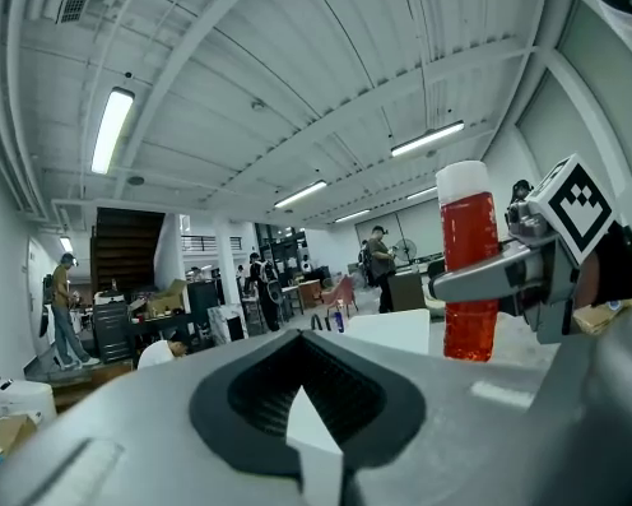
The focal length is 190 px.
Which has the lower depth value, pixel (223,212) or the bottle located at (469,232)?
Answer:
the bottle located at (469,232)
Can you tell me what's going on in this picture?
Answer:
A robotic gripper holds up a white-capped container of red contents in a large, bright workspace where several people are standing around among furniture and equipment.
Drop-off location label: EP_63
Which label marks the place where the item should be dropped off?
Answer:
The drop-off location is labelled EP_63.
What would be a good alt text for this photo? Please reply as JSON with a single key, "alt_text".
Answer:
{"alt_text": "Wide-angle view of a gripper holding a red container with a white cap in a busy indoor workspace with people in the background"}
